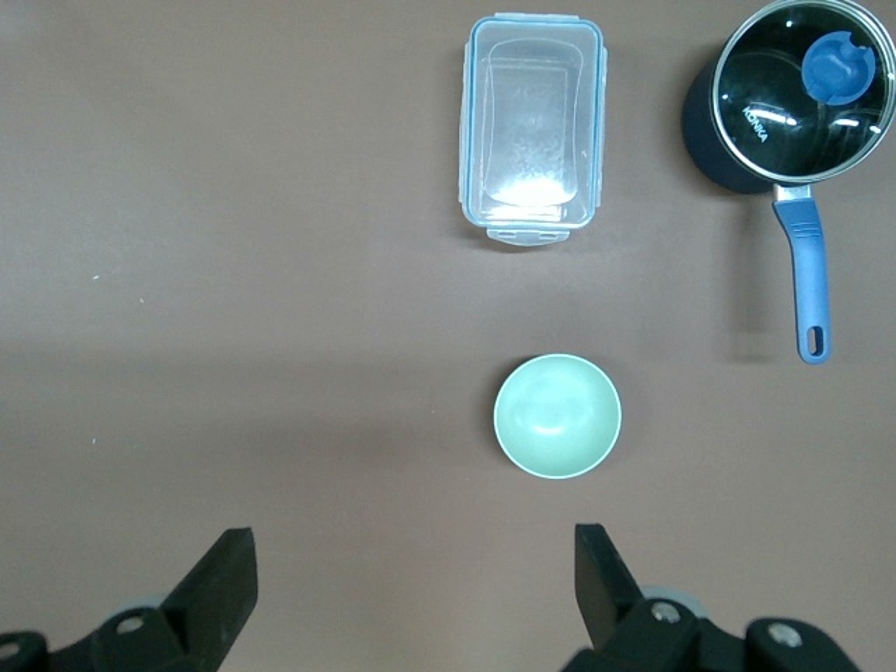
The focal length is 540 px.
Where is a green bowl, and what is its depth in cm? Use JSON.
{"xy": [557, 409], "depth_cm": 61.2}
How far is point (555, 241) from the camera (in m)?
0.58
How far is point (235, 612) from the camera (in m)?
0.14
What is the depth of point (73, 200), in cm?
61.4
